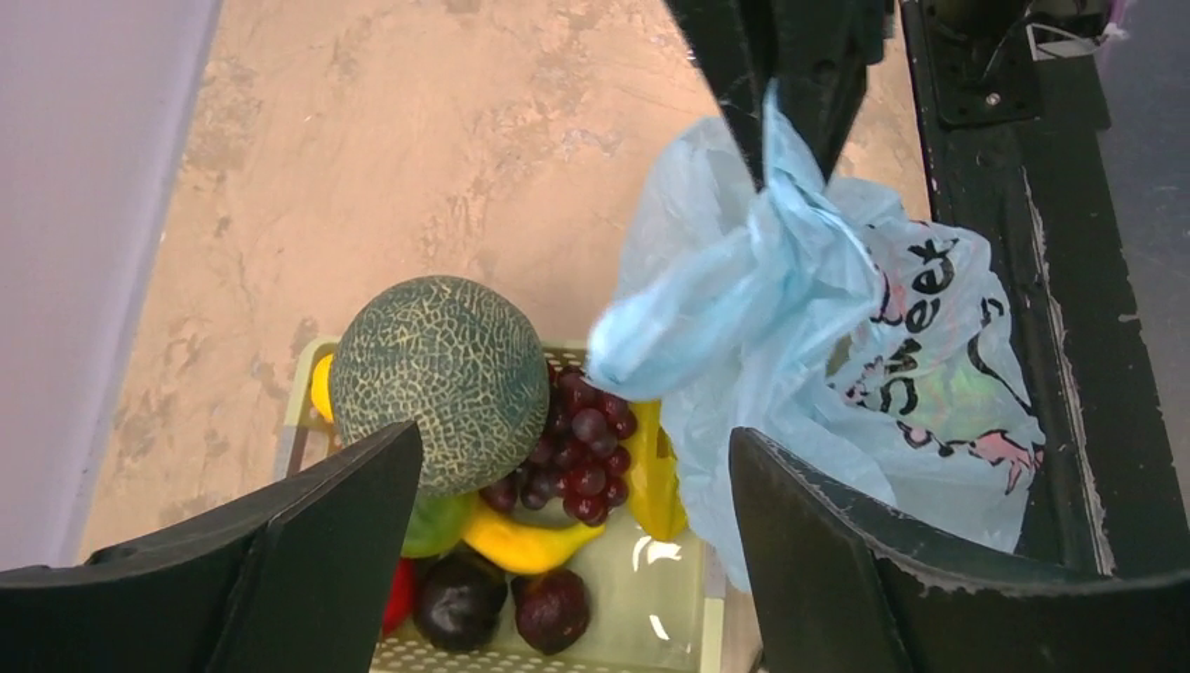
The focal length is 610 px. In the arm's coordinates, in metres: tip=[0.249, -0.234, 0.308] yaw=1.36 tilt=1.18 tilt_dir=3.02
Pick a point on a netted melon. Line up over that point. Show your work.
Netted melon: at (438, 376)
Going straight down, the gripper lands at: (677, 506)
Offset right in the picture ≈ -0.095 m
Offset up in the picture ≈ 0.051 m
Picture right, in the arm's axes = (cos(yaw), sin(yaw)) = (cos(1.36), sin(1.36)) = (0.209, 0.978)
Picture up, in the arm's axes = (-sin(yaw), cos(yaw)) = (-0.978, 0.209)
Move = offset right * picture right + offset up * picture up = -0.095 * (0.209, 0.978) + 0.051 * (-0.978, 0.209) = (-0.070, -0.082) m
Target = tip + move = (0.249, -0.234) + (-0.070, -0.082) = (0.179, -0.316) m
Length of the move = sqrt((-0.070)^2 + (-0.082)^2) = 0.108 m
Lined up already (within 0.02 m)? 0.108 >= 0.02, so no
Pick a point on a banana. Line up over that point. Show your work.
Banana: at (525, 546)
Going straight down, the gripper lands at: (677, 506)
Offset right in the picture ≈ -0.102 m
Offset up in the picture ≈ -0.023 m
Picture right, in the arm's axes = (cos(yaw), sin(yaw)) = (cos(1.36), sin(1.36)) = (0.209, 0.978)
Picture up, in the arm's axes = (-sin(yaw), cos(yaw)) = (-0.978, 0.209)
Move = offset right * picture right + offset up * picture up = -0.102 * (0.209, 0.978) + (-0.023) * (-0.978, 0.209) = (0.001, -0.105) m
Target = tip + move = (0.249, -0.234) + (0.001, -0.105) = (0.250, -0.339) m
Length of the move = sqrt(0.001^2 + (-0.105)^2) = 0.105 m
Lined up already (within 0.02 m)? 0.105 >= 0.02, so no
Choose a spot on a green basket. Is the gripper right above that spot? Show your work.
Green basket: at (301, 419)
Going straight down, the gripper lands at: (677, 506)
Offset right in the picture ≈ -0.248 m
Offset up in the picture ≈ 0.057 m
Picture right, in the arm's axes = (cos(yaw), sin(yaw)) = (cos(1.36), sin(1.36)) = (0.209, 0.978)
Picture up, in the arm's axes = (-sin(yaw), cos(yaw)) = (-0.978, 0.209)
Move = offset right * picture right + offset up * picture up = -0.248 * (0.209, 0.978) + 0.057 * (-0.978, 0.209) = (-0.108, -0.231) m
Target = tip + move = (0.249, -0.234) + (-0.108, -0.231) = (0.141, -0.465) m
Length of the move = sqrt((-0.108)^2 + (-0.231)^2) = 0.255 m
Lined up (within 0.02 m)? 0.255 >= 0.02, so no
